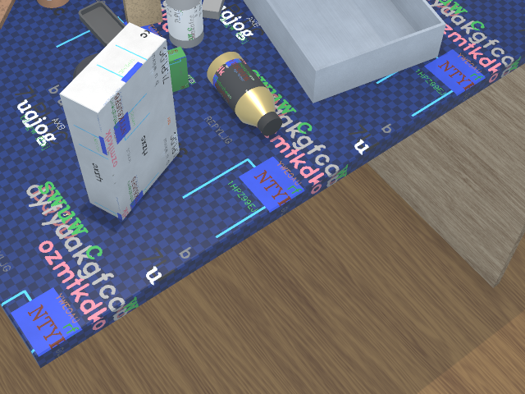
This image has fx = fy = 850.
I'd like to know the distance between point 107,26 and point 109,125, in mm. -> Approximately 360 mm
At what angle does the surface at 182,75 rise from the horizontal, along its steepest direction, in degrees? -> Approximately 90 degrees
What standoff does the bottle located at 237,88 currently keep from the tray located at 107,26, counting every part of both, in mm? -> Approximately 144 mm
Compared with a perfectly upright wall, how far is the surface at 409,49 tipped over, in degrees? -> Approximately 0 degrees
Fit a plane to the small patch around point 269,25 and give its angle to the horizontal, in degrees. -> Approximately 90 degrees
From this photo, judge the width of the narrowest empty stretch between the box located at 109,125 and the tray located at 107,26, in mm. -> Approximately 166 mm
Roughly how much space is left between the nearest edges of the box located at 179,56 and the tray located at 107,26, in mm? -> Approximately 98 mm
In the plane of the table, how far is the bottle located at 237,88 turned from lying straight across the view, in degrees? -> Approximately 58 degrees
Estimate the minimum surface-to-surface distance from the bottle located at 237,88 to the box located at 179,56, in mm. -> Approximately 25 mm
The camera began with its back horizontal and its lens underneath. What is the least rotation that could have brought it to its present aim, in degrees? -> Approximately 34 degrees
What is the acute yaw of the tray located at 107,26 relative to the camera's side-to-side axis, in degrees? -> Approximately 52 degrees
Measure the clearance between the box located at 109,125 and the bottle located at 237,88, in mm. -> Approximately 85 mm
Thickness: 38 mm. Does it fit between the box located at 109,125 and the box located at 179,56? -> Yes
